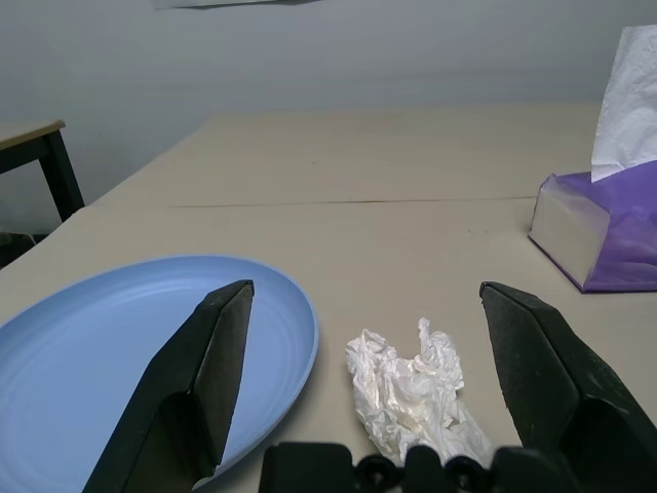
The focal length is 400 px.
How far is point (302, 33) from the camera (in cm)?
119.1
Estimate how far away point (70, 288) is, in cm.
27.1
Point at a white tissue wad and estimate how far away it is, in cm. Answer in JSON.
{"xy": [409, 406], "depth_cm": 17.1}
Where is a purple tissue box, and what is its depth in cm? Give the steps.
Position in the image: (596, 228)
Opposite edges: (593, 183), (593, 291)
Size in pixels = 291 - 183 = 108 px
Actual size ≈ 7.7 cm
Distance = focal length × actual size / size in pixels = 400 × 7.7 / 108 = 28.5 cm
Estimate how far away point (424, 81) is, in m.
1.23
